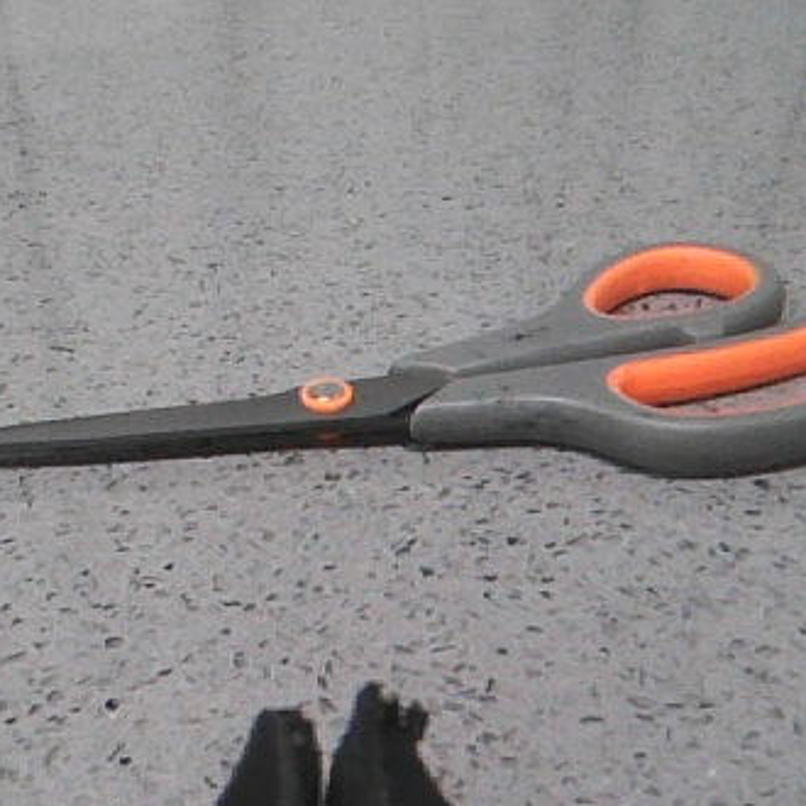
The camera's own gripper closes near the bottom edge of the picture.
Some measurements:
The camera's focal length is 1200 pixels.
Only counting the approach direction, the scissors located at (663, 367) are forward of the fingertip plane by 13.5 centimetres.
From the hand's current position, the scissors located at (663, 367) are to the right.
